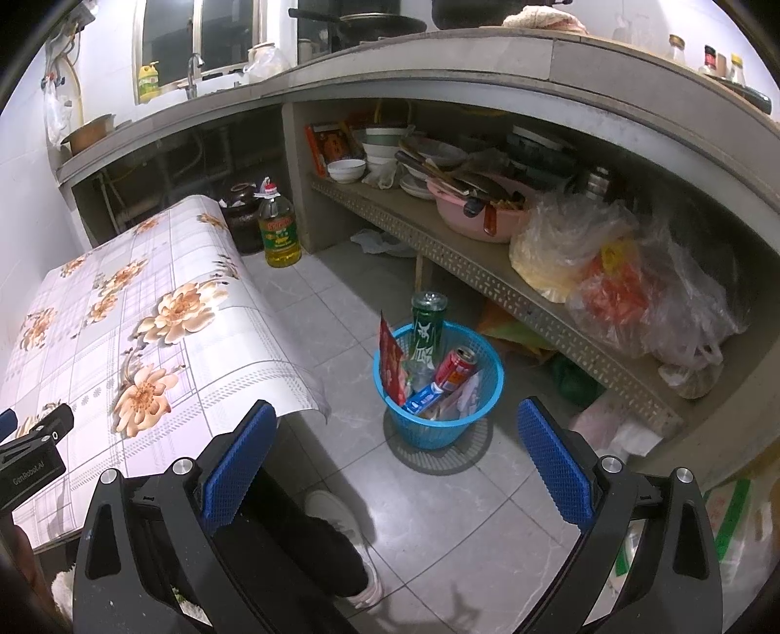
Suppose a radar at the camera lens pinged once. Would the echo off the bottle seen at column 277, row 216 arrive after the echo off the can seen at column 458, row 364?
yes
If the can seen at column 458, row 364 and the bottle seen at column 277, row 216 were accidentally swapped, on which side of the can seen at column 458, row 364 would the bottle seen at column 277, row 216 then be, right or left?
right
Suppose the bottle seen at column 277, row 216 stays put and the can seen at column 458, row 364 gets nudged toward it. Seen from the camera, does the can seen at column 458, row 364 slide left or right?
left
Would the bottle seen at column 277, row 216 slide through a gap that the can seen at column 458, row 364 only barely fits through?
no
Flicking between left and right images of a stereo camera here, which would appear to jump more: the bottle seen at column 277, row 216 or the can seen at column 458, row 364?
the can
